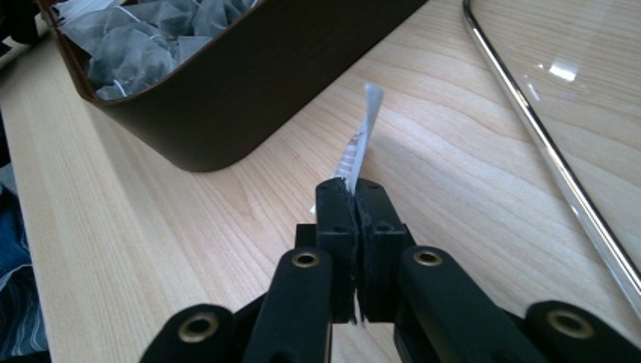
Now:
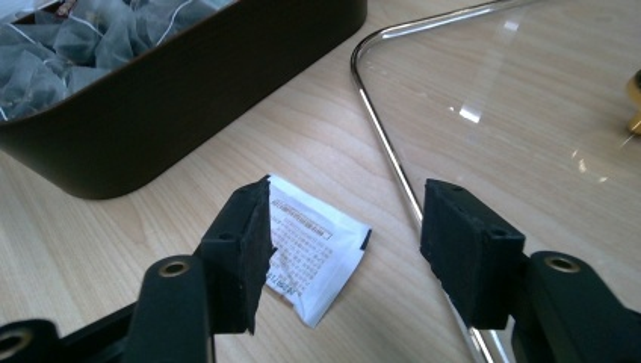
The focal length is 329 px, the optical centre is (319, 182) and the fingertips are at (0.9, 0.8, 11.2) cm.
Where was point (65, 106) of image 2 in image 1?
[174, 78]
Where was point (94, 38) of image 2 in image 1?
[192, 8]
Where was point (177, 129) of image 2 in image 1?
[275, 96]
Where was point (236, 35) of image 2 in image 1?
out of view
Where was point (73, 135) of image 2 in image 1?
[182, 108]
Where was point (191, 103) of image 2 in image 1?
[288, 68]
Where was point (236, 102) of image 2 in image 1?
[332, 63]
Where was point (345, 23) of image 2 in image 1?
out of view
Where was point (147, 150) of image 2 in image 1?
[247, 120]
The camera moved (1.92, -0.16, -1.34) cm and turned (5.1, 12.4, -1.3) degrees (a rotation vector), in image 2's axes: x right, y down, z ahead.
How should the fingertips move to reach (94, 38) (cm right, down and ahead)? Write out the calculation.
Match in image 1: (192, 8)
Lens distortion: small, but there's too little parallax to triangulate reliably
Depth: about 17.9 cm
Right of the camera: about -12.4 cm
Down from the camera: about -7.9 cm
From the fingertips = (right, down, depth) - fingertips = (-12.4, -7.9, 17.9) - (0.9, 0.8, 11.2) = (-13.3, -8.7, 6.7) cm
Between the fingers? no
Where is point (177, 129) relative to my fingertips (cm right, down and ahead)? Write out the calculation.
Match in image 1: (275, 96)
Lens distortion: small
Corrected for the turn = (275, 96) rotated by (-5.1, -12.4, 1.3) degrees = (203, 121)
Disparity in x = 203 - 177 = 26 px
Pixels from centre = 203 - 319 = -116 px
Depth = (focal length * move right - pixels from centre * move ahead) / disparity = (329 * 1.92 - (-116) * (-1.34)) / 26 = (631.68 - 155.44) / 26 = 476.24 / 26 = 18.3 cm
Right of the camera = (x - centre x) * depth / focal length = (177 - 319) * 18.3 / 329 = -7.9 cm
Down from the camera = (y - centre y) * depth / focal length = (129 - 182) * 18.3 / 329 = -2.9 cm
From the fingertips = (right, down, depth) - fingertips = (-7.9, -2.9, 18.3) - (0.9, 0.8, 11.2) = (-8.8, -3.7, 7.1) cm
Between the fingers? no
